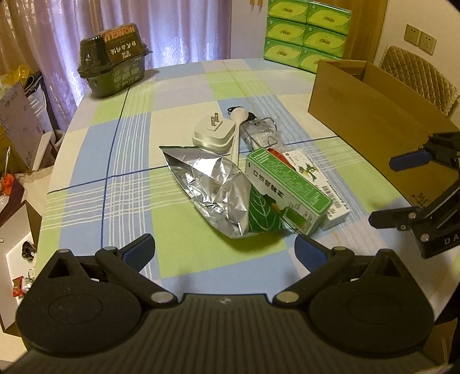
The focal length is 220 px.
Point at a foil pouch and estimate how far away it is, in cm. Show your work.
Position in the image: (222, 194)
Endpoints: (197, 209), (240, 170)
Apparent size = √((240 − 197)² + (209 − 170)²) = 58 px
Actual size ≈ 6.8 cm
Distance = focal length × actual size / apparent size = 220 × 6.8 / 58 = 25.8 cm
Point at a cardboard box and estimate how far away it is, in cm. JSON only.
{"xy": [302, 205], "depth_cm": 21.9}
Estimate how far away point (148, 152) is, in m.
0.342
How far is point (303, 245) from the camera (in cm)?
12.4
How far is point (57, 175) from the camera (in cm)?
30.3
